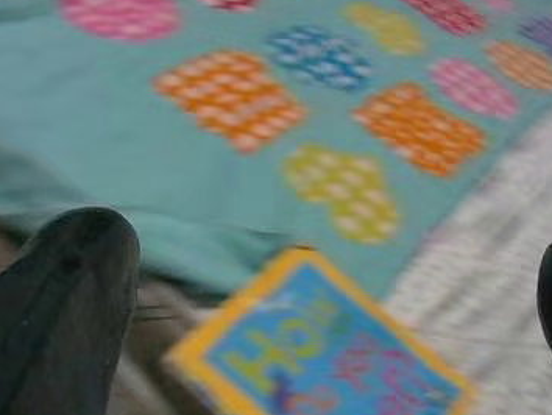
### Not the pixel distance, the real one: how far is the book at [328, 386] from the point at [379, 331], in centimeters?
7.3 centimeters

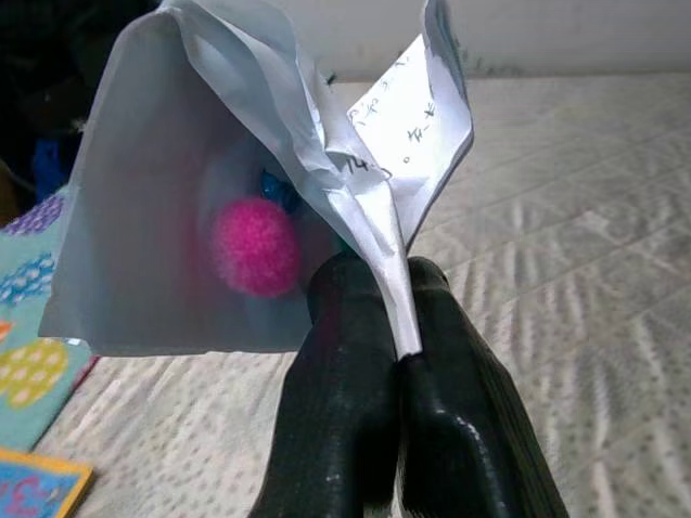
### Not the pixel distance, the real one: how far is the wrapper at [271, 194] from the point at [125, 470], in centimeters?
48.1 centimeters

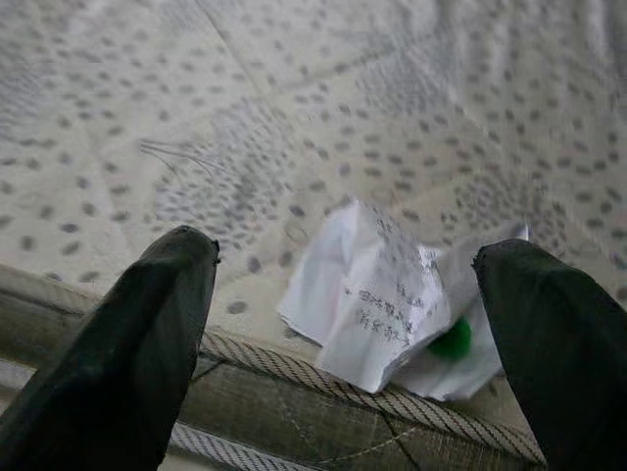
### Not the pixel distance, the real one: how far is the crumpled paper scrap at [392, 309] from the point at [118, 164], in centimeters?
15.9 centimeters

